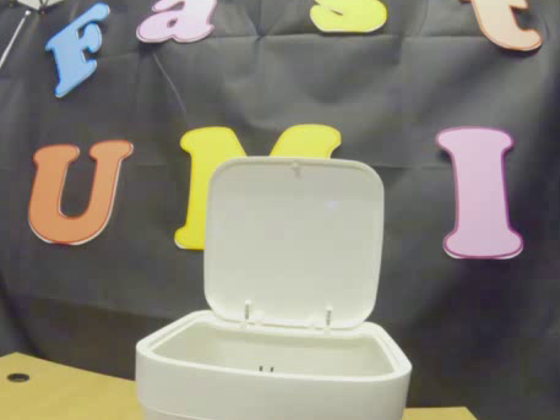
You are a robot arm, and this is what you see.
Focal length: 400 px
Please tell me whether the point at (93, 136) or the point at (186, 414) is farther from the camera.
The point at (93, 136).
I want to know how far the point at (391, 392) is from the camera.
22.7 cm.
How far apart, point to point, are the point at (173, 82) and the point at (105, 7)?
50.5 cm.
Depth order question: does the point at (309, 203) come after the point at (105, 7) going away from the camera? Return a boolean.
False
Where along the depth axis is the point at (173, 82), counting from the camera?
91.7 cm.
